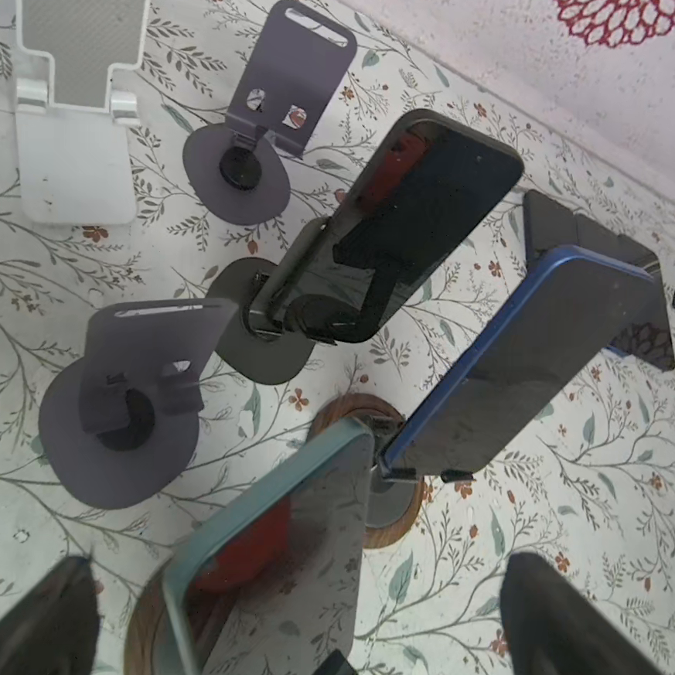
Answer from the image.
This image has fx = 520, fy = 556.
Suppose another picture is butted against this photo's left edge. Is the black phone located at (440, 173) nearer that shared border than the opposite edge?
no
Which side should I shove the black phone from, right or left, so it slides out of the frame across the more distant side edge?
right
